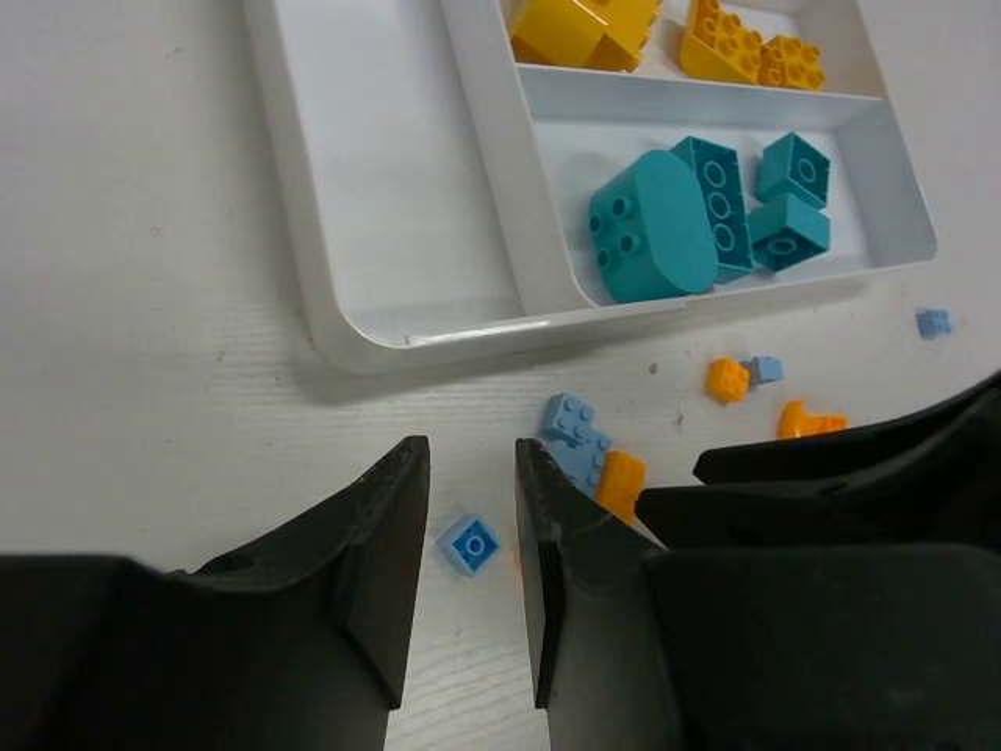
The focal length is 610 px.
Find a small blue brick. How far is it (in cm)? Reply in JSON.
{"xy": [568, 418], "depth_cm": 24.1}
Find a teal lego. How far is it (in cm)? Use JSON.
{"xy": [651, 233], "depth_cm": 24.4}
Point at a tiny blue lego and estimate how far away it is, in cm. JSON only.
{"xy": [466, 543], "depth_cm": 21.2}
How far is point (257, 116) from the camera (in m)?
0.219
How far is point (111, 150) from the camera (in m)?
0.195
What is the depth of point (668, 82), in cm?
27.2
